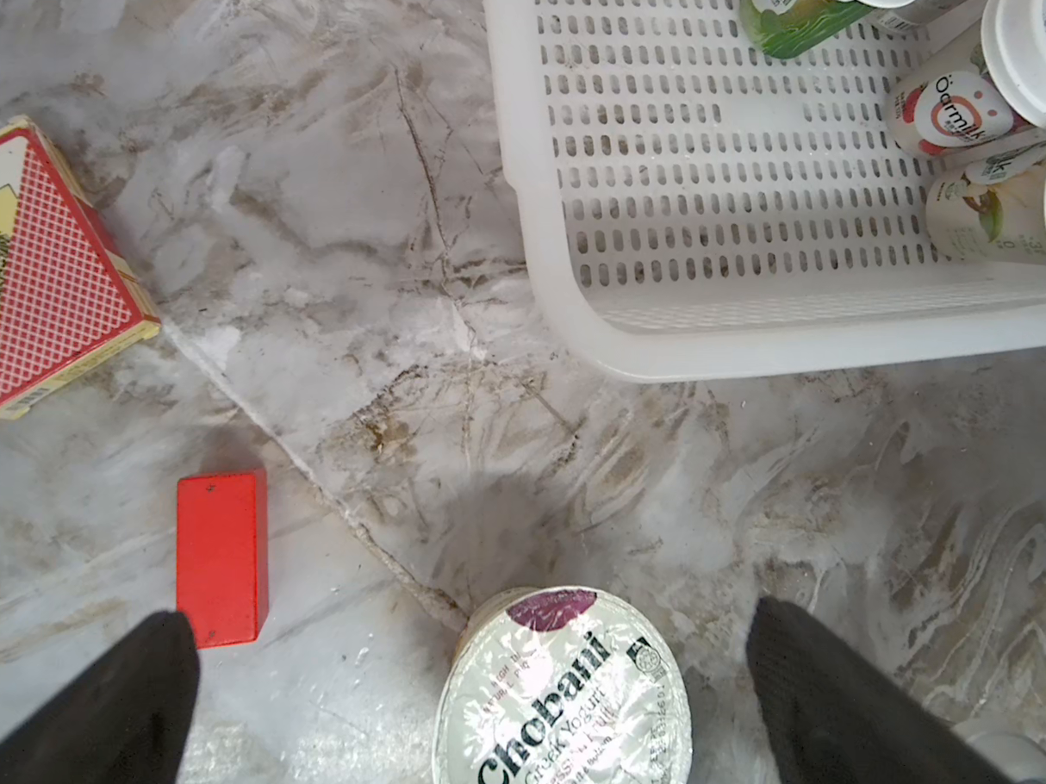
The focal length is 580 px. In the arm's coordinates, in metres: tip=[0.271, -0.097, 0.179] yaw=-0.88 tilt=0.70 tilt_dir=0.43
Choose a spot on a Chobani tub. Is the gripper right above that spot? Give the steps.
Chobani tub: at (561, 703)
Going straight down, the gripper lands at: (397, 510)
Error right in the image ≈ 0.054 m
Error up in the image ≈ -0.057 m
Image right, in the arm's axes = (cos(yaw), sin(yaw)) = (cos(-0.88), sin(-0.88)) = (0.637, -0.771)
Image up, in the arm's axes = (-sin(yaw), cos(yaw)) = (0.771, 0.637)
Move = error right × image right + error up × image up = 0.054 × (0.637, -0.771) + (-0.057) × (0.771, 0.637) = (-0.010, -0.078) m
Target = tip + move = (0.271, -0.097) + (-0.010, -0.078) = (0.261, -0.175) m
Distance to move = √((-0.010)² + (-0.078)²) = 0.079 m
Lined up (within 0.02 m)? 0.079 ≥ 0.02, so no
